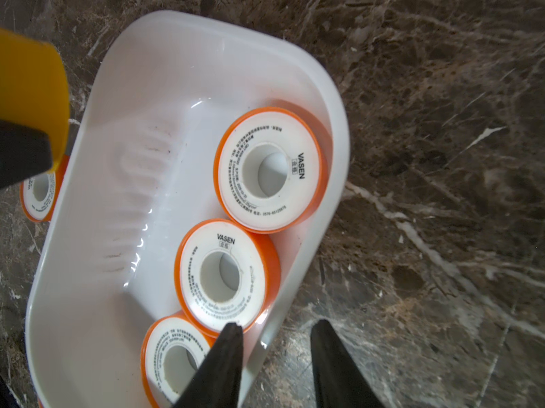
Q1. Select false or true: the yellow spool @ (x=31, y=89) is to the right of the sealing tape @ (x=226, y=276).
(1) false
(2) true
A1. (1) false

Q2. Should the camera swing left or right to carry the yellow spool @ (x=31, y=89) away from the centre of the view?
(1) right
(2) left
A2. (1) right

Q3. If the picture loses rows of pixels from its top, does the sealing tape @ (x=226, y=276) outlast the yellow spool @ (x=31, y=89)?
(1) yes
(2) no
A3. (1) yes

